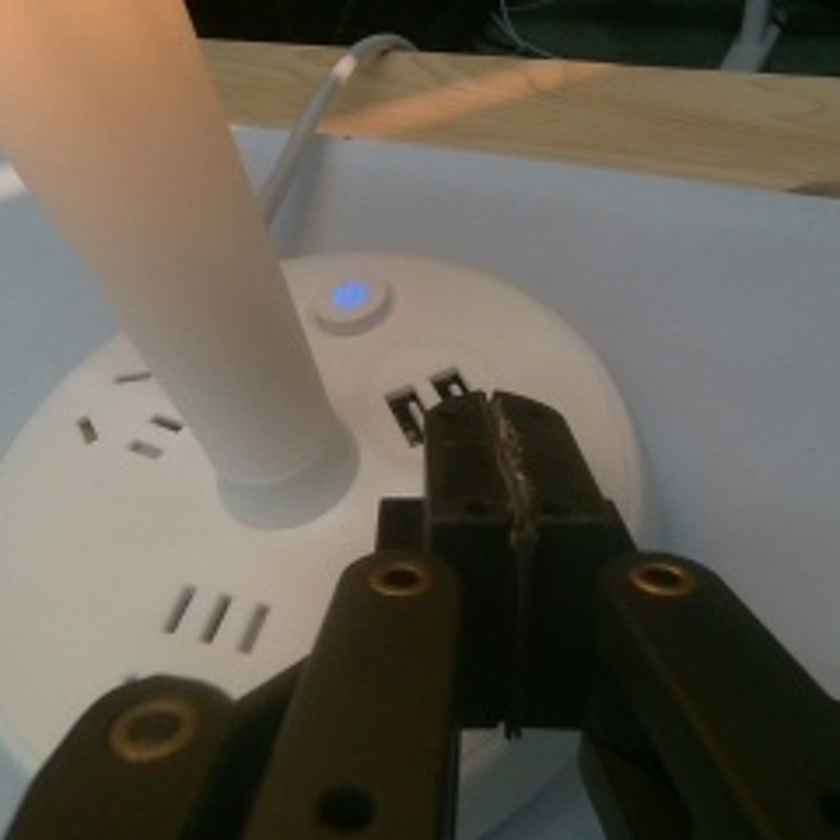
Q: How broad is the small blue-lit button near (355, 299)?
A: 0.6 inches
